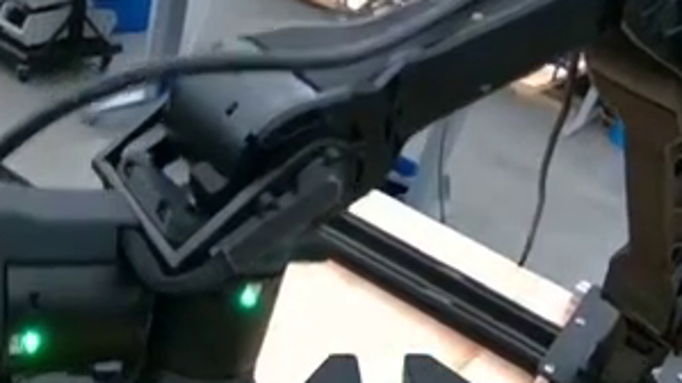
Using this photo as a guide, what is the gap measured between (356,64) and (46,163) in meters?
2.356

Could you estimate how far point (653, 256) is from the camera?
0.544m

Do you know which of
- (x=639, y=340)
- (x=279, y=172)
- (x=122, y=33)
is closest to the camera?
(x=279, y=172)

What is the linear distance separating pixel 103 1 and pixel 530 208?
206.6 cm

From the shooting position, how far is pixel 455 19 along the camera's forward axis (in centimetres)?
31.7

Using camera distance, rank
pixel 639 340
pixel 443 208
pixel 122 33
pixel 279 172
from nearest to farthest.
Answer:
pixel 279 172 → pixel 639 340 → pixel 443 208 → pixel 122 33

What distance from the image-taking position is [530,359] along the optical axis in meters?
0.671

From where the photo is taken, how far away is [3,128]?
8.376 ft

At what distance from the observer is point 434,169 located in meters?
2.422

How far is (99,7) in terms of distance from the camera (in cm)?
325.9

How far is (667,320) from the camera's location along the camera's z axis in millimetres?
575

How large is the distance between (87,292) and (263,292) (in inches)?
2.74

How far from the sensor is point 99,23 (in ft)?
10.441

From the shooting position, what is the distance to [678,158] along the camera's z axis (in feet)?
1.516

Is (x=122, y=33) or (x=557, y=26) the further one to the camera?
(x=122, y=33)

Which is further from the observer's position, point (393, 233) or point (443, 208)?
point (443, 208)

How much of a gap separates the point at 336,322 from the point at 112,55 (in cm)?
287.0

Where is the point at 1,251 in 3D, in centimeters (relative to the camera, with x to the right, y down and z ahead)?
(-11.0, 2.0, 23.4)

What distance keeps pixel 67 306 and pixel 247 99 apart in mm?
96

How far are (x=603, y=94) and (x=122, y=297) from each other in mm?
307

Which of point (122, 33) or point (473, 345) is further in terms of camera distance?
point (122, 33)

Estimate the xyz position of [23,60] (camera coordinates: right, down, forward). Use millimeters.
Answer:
(-1235, -505, 2882)

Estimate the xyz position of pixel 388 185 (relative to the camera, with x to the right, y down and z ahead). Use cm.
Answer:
(15.9, -1.4, 252.6)
